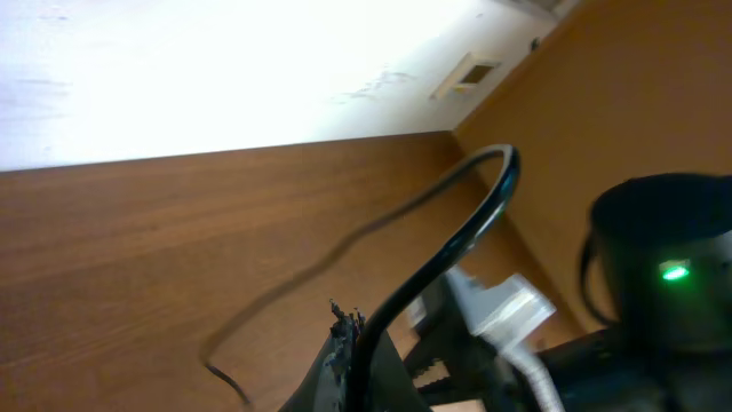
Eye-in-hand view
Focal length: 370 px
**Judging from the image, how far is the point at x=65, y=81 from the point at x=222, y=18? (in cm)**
~18.0 cm.

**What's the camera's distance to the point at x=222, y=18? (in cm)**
~42.1 cm.

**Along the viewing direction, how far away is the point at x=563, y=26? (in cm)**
~83.8 cm.

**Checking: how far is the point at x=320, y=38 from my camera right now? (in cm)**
~52.1 cm.

